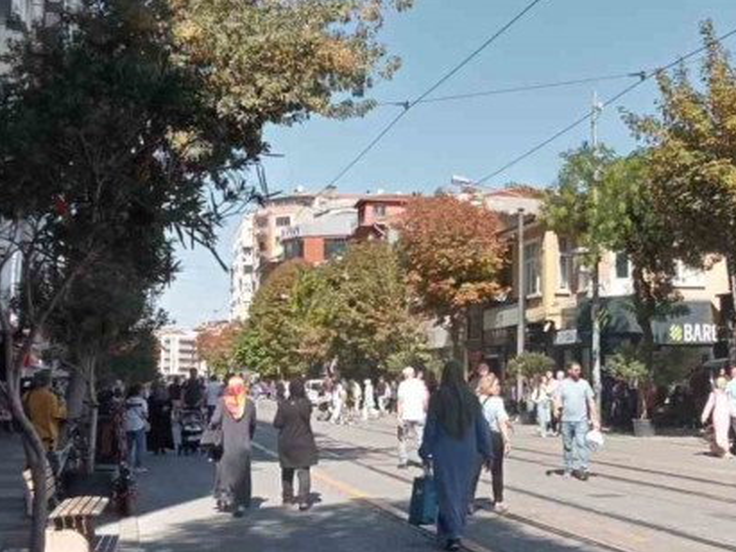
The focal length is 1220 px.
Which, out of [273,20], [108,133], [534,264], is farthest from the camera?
[534,264]

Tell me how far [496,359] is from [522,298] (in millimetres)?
12611

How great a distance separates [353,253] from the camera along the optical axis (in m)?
61.3

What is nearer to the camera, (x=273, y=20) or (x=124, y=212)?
(x=124, y=212)

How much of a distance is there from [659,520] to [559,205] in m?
24.4

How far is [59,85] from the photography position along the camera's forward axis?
709cm

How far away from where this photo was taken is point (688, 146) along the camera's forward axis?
93.2 feet

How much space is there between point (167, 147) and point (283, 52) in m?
11.9

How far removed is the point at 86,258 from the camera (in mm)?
7333

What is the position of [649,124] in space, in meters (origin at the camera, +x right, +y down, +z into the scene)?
(6.89, -3.72, 29.36)

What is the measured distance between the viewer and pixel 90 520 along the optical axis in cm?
1123

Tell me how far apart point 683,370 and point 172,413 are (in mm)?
14665

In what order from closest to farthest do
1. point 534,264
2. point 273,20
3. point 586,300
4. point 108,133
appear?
1. point 108,133
2. point 273,20
3. point 586,300
4. point 534,264

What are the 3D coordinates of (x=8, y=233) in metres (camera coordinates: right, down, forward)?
(-2.33, -0.27, 8.25)

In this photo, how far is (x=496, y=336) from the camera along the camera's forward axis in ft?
178

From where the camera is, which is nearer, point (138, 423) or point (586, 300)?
point (138, 423)

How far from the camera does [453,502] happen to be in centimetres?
1106

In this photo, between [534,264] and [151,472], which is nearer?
[151,472]

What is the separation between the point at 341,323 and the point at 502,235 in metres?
12.2

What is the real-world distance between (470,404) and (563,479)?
6.66m

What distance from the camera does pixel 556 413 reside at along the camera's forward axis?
1380 inches

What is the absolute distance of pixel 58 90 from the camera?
7.04 meters

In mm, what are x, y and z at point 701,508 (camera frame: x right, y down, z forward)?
(3882, 2710, 13842)
